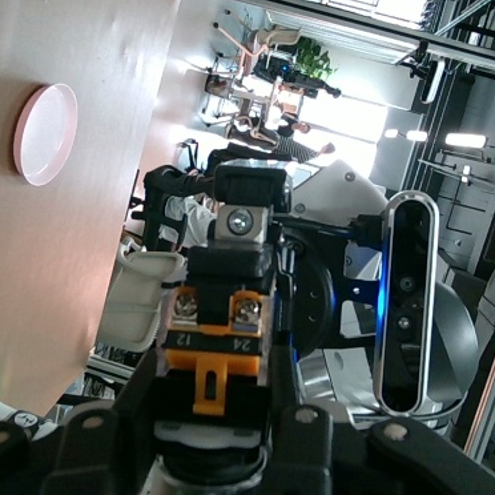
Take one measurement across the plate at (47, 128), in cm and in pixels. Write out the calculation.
Real size ≈ 18.5 cm
Opposite edges: (32, 184), (57, 84)
Size in the image = sqrt((57 - 32)^2 + (184 - 84)^2) = 103 px
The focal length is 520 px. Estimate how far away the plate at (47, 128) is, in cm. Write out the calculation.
Distance from the camera = focal length * real size / size in the image = 520 * 18.5 / 103 = 93.4 cm
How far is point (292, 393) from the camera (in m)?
0.132
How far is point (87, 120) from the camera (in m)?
1.103
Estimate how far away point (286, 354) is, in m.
0.153
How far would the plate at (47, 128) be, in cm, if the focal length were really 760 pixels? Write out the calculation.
Distance from the camera = focal length * real size / size in the image = 760 * 18.5 / 103 = 136.5 cm
